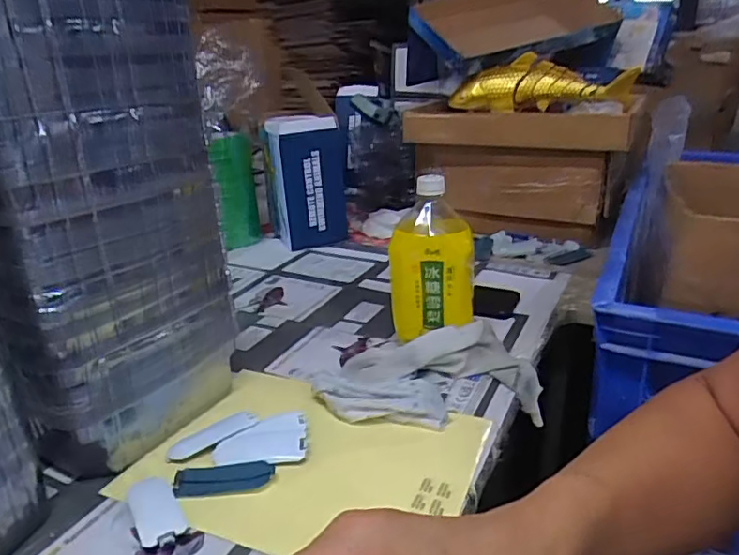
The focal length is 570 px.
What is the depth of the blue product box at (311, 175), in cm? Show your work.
Edges: (300, 115), (316, 246)
True size ≈ 23.4 cm
Apparent size = √((316 − 300)² + (246 − 115)²) = 132 px
Depth = focal length × true size / apparent size = 570 × 23.4 / 132 = 101.0 cm
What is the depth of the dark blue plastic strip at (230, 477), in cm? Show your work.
Edges: (173, 483), (274, 474)
True size ≈ 8.7 cm
Apparent size = √((274 − 173)² + (483 − 474)²) = 101 px
Depth = focal length × true size / apparent size = 570 × 8.7 / 101 = 49.1 cm
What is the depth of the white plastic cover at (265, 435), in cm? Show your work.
Edges: (212, 451), (307, 442)
True size ≈ 8.8 cm
Apparent size = √((307 − 212)² + (451 − 442)²) = 95 px
Depth = focal length × true size / apparent size = 570 × 8.8 / 95 = 52.8 cm
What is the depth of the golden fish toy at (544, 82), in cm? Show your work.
Edges: (449, 97), (633, 95)
True size ≈ 31.9 cm
Apparent size = √((633 − 449)² + (97 − 95)²) = 184 px
Depth = focal length × true size / apparent size = 570 × 31.9 / 184 = 98.8 cm
